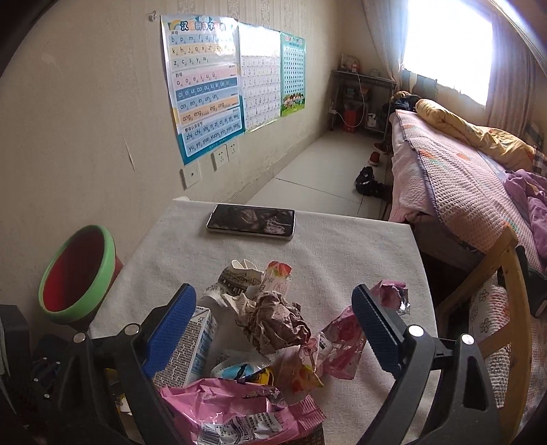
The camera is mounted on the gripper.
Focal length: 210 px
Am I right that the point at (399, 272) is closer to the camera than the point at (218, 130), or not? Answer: yes
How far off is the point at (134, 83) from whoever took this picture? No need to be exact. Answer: 0.39 metres
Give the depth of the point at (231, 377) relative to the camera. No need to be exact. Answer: 0.16 metres
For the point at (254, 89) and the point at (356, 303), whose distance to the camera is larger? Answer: the point at (254, 89)
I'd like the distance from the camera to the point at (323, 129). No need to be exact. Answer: 2.01 metres
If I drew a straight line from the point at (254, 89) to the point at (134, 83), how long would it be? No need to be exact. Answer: 0.65 metres
